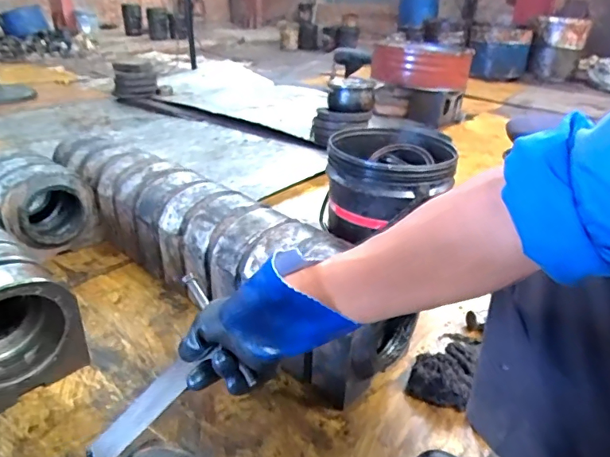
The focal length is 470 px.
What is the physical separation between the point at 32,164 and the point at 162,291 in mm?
539

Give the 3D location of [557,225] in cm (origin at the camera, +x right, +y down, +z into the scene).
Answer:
(18.2, -0.2, 33.6)

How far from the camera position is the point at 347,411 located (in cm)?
86.1

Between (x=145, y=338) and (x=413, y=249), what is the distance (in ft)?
2.69

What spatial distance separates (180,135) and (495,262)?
2.61 metres

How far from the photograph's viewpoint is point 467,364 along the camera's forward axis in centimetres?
91.5

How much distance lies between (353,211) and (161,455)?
26.04 inches

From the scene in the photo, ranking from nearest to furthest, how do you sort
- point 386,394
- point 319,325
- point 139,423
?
1. point 319,325
2. point 139,423
3. point 386,394

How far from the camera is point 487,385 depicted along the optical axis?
0.66m

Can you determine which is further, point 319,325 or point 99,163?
point 99,163

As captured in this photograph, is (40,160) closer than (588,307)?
No

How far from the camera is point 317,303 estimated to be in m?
0.42

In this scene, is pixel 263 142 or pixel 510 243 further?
pixel 263 142

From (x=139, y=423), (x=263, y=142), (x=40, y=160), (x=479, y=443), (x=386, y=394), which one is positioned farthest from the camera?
(x=263, y=142)

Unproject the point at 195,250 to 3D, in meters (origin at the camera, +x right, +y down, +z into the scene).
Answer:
(-0.246, 0.050, 1.068)

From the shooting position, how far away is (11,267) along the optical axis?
84.7 cm

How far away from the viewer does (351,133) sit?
4.207 ft

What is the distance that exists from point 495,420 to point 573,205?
0.42 m

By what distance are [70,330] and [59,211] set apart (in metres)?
0.66

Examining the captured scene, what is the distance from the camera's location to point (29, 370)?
888 mm

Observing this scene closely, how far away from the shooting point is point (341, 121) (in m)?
2.31

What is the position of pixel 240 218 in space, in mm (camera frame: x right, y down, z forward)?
(-141, -23, 1045)

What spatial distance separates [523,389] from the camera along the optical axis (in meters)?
0.60
